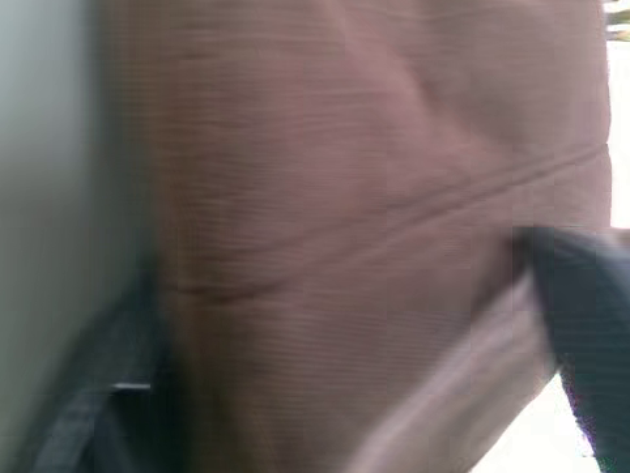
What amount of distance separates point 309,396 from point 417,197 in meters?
0.04

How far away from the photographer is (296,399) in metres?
0.07

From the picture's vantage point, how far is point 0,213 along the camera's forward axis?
6.9 centimetres

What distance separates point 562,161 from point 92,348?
10.7 centimetres

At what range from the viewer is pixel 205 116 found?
0.06 metres

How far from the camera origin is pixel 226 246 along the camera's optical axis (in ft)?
0.21

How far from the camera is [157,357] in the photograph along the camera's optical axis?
0.207 feet

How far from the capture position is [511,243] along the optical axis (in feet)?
0.34

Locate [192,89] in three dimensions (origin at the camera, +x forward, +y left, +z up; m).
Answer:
(0.062, 0.015, 0.018)

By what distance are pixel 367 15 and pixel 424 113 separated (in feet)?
0.06

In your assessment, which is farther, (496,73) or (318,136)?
(496,73)

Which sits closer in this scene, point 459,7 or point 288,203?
point 288,203

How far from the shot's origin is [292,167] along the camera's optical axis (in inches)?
2.58

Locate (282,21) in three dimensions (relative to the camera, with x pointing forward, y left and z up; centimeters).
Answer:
(6.5, 0.4, 2.8)

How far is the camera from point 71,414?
0.06 m

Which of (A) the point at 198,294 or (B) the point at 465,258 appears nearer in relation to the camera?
(A) the point at 198,294

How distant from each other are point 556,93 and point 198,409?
0.337 feet

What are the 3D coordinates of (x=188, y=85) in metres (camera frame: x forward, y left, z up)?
(0.062, 0.015, 0.018)

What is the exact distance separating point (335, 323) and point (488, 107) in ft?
0.20

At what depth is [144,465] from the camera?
2.56 inches

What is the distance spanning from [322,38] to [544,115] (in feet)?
0.22
